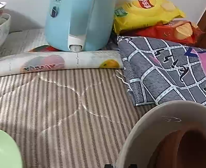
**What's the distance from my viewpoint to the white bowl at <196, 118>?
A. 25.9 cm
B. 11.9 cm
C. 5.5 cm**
B

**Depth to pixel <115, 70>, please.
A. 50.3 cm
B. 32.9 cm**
B

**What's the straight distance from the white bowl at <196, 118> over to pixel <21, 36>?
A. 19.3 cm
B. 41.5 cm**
B

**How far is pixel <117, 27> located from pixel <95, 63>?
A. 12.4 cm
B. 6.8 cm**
A

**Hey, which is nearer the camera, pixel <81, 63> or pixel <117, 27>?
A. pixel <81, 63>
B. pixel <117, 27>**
A

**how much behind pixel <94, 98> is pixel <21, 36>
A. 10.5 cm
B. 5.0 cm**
A

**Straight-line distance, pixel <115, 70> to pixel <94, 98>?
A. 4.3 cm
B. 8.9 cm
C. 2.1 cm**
B

